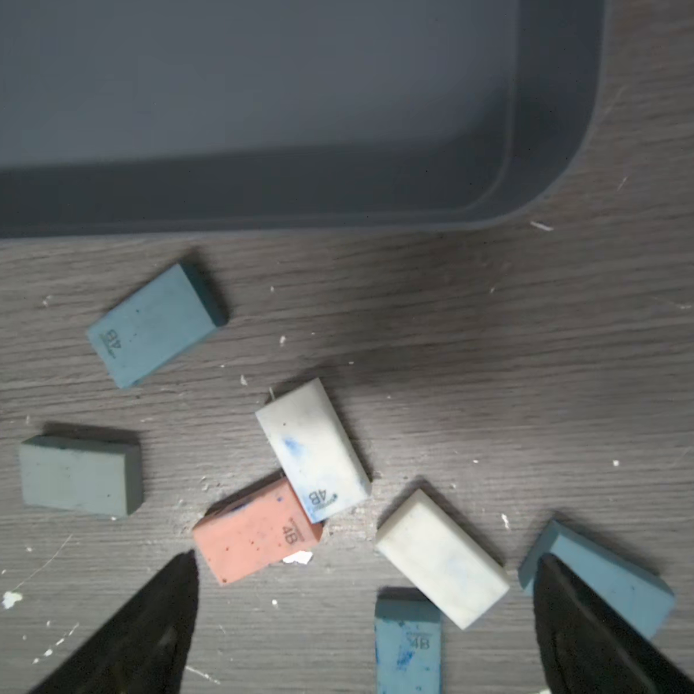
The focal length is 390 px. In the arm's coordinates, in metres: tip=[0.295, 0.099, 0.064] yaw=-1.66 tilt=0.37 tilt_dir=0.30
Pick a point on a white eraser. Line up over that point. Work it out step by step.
White eraser: pixel (424, 543)
Where the gripper would land: (396, 476)
Offset right in the picture ~ 0.011 m
Offset up in the picture ~ -0.019 m
Picture right, in the arm's axes = (cos(yaw), sin(yaw)) = (cos(-1.66), sin(-1.66)) = (-0.089, -0.996)
Picture up, in the arm's axes = (-sin(yaw), cos(yaw)) = (0.996, -0.089)
Move = offset right * picture right + offset up * picture up = 0.011 * (-0.089, -0.996) + (-0.019) * (0.996, -0.089) = (-0.020, -0.009) m
Target = tip + move = (0.295, 0.099) + (-0.020, -0.009) = (0.275, 0.090) m
Length of the move = sqrt((-0.020)**2 + (-0.009)**2) = 0.022 m
Lined up before the move (within 0.02 m)? 0.022 >= 0.02, so no
